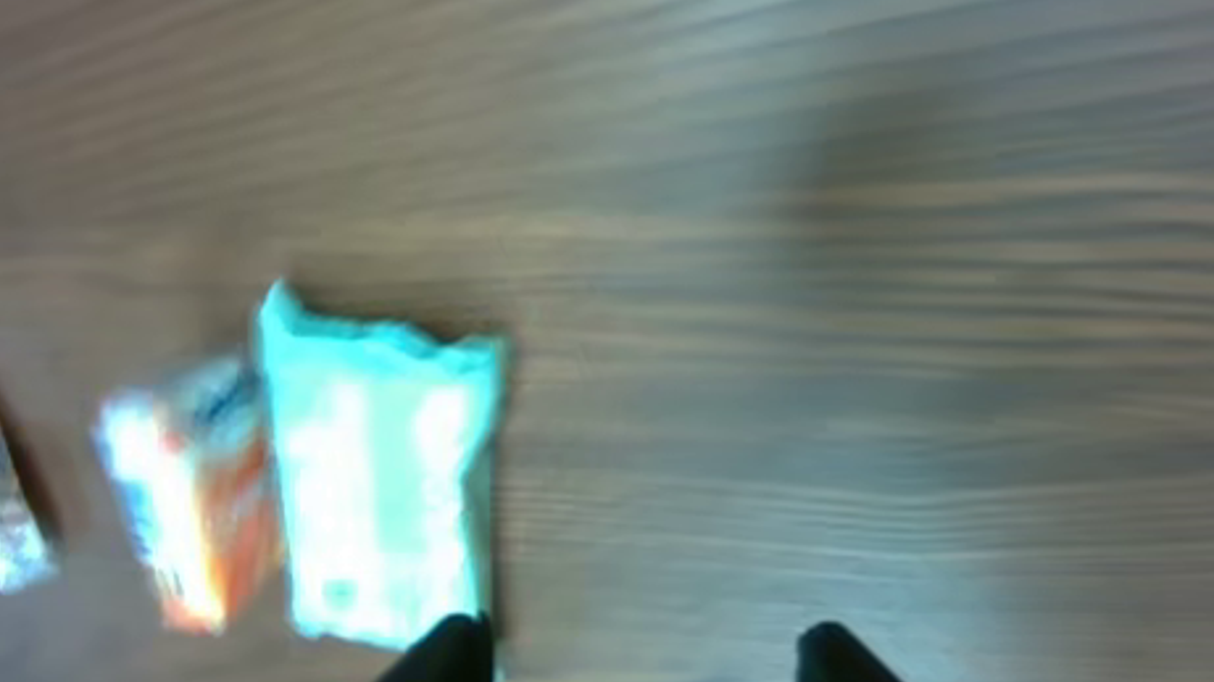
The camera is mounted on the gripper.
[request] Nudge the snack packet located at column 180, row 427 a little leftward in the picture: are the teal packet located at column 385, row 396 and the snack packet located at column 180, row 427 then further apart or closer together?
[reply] Further apart.
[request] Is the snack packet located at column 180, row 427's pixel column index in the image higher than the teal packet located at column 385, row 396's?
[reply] No.
